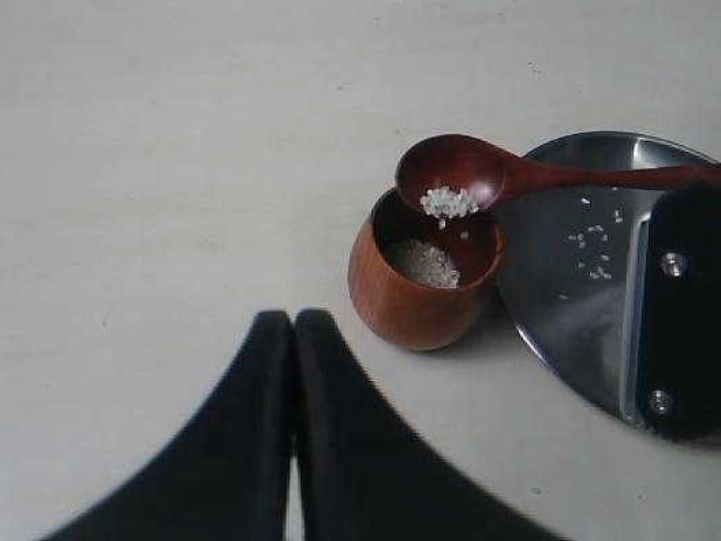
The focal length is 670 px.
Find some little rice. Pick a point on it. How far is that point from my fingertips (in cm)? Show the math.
Where the fingertips would meet: at (293, 361), depth ≈ 12.0 cm
Little rice: at (447, 204), depth ≈ 33.9 cm
Ahead = object depth − fingertip depth = 33.9 − 12.0 = 21.9 cm
Right of the fingertips ≈ 8.1 cm
Down from the fingertips ≈ -2.1 cm
Distance = √(ahead² + right² + down²) = √(21.9² + 8.1² + (-2.1)²) = 23.4 cm
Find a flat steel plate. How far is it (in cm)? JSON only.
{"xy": [574, 297], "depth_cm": 40.7}
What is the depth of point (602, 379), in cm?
37.6
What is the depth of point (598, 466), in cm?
35.5
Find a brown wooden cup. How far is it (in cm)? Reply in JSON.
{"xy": [417, 297], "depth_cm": 32.6}
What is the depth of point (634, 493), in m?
0.348
